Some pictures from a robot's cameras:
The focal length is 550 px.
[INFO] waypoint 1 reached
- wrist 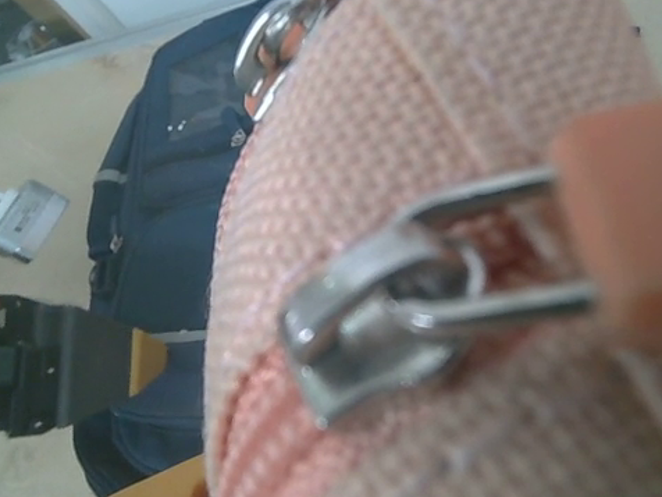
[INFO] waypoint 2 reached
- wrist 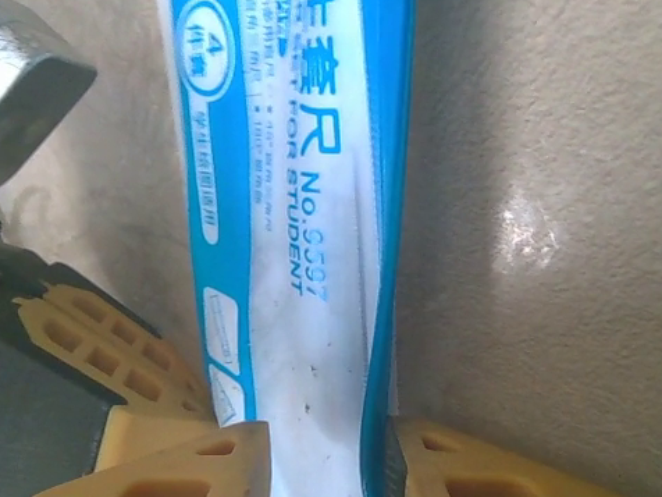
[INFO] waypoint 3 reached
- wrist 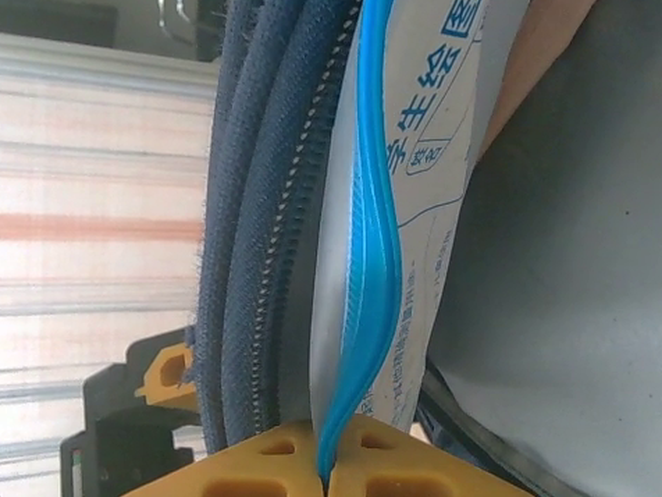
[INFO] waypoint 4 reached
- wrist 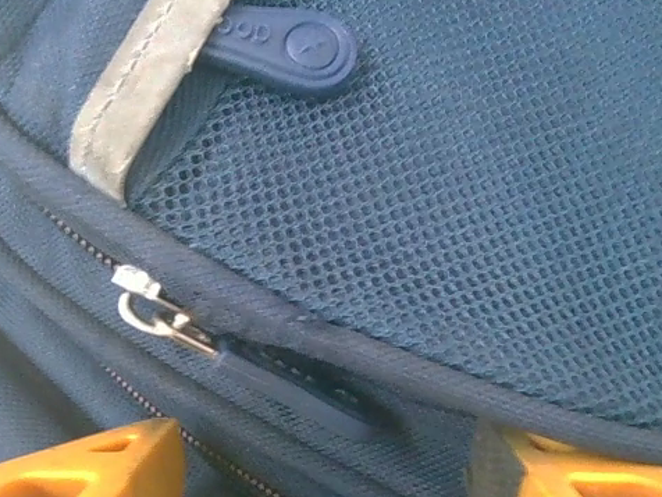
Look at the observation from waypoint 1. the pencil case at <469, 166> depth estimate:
5.5 cm
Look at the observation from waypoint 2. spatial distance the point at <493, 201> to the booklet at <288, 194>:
3.8 cm
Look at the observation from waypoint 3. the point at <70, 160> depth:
73.4 cm
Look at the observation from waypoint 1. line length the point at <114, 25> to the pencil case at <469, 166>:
78.2 cm
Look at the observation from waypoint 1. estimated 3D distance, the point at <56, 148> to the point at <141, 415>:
39.5 cm
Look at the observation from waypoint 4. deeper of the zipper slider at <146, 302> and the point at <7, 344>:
The point at <7, 344>
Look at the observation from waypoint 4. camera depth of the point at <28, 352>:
12.6 cm
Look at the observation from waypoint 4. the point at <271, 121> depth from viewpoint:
8.5 cm
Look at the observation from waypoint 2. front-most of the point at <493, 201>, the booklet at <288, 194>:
The point at <493, 201>
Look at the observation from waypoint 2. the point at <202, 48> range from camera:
11.1 cm
